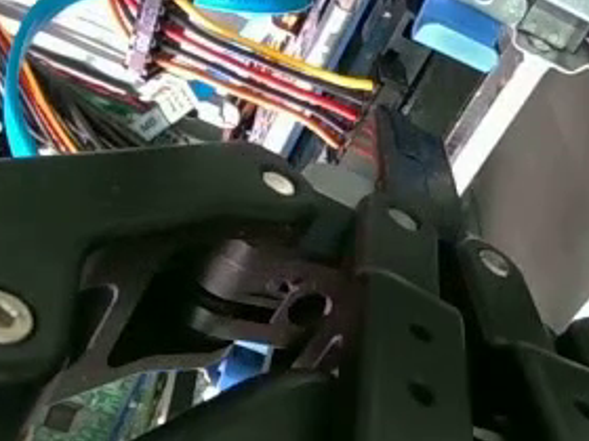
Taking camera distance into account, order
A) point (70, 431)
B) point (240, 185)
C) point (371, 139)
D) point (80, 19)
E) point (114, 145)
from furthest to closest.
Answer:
point (70, 431), point (80, 19), point (114, 145), point (371, 139), point (240, 185)

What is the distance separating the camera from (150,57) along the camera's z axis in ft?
0.561

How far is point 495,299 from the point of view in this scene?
11.7 centimetres

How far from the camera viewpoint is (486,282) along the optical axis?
120mm

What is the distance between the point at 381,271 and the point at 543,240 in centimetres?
17.6

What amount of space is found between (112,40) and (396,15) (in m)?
0.189

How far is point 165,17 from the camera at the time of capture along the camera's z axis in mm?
166

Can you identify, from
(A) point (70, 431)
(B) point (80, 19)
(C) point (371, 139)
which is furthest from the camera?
(A) point (70, 431)

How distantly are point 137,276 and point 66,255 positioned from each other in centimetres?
1.7

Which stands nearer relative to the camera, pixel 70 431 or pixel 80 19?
pixel 80 19

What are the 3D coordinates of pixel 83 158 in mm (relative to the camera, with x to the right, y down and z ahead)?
(-25, -7, 98)

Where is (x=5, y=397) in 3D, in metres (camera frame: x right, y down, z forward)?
(-0.023, 0.014, 0.069)

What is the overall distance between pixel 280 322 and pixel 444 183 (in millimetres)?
45

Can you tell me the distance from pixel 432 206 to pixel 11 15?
0.791 ft

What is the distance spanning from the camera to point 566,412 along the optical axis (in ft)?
0.298

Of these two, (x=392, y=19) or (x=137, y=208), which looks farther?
(x=392, y=19)

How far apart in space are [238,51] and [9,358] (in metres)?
0.107

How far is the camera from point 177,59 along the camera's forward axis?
17.0cm

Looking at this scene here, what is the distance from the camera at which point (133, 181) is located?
0.324ft

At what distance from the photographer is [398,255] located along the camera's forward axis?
0.111 meters

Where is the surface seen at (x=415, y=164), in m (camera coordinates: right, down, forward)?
(0.021, -0.010, 0.144)

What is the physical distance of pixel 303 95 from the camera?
0.167 meters
